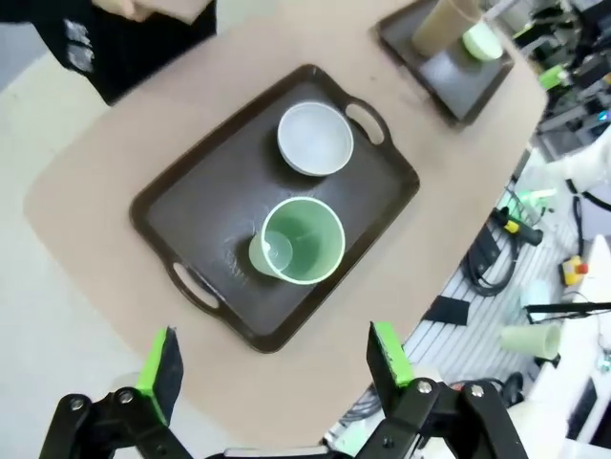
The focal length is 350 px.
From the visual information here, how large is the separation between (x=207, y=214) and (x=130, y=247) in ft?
0.39

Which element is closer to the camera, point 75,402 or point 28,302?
point 75,402

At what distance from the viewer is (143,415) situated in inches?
3.38

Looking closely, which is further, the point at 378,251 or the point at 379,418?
the point at 379,418

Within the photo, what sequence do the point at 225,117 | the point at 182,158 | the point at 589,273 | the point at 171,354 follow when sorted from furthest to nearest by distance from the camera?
the point at 589,273, the point at 225,117, the point at 182,158, the point at 171,354

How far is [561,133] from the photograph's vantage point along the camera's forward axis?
2.25 meters

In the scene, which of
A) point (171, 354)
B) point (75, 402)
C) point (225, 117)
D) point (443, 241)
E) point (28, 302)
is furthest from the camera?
point (28, 302)

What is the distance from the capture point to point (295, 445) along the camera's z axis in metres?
0.47

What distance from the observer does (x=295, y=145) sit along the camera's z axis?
521mm

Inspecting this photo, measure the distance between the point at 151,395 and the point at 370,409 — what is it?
2.043 ft

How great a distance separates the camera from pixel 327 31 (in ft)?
1.93

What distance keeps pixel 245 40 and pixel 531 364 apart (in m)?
1.09

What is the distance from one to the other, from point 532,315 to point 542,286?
4.35 inches

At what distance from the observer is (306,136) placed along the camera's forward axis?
0.53 m

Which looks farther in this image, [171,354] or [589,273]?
[589,273]

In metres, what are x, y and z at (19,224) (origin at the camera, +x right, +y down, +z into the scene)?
(-1.124, -0.050, 1.076)

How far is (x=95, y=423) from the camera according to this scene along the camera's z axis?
0.270 feet

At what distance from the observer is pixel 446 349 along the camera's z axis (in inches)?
28.73

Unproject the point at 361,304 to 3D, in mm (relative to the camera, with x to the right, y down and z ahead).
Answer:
(99, 106, 531)

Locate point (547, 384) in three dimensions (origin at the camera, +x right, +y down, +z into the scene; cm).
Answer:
(72.3, 43.0, 75.5)

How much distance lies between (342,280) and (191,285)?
0.23 m

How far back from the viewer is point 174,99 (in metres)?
0.49

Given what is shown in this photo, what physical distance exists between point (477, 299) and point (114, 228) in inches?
31.52
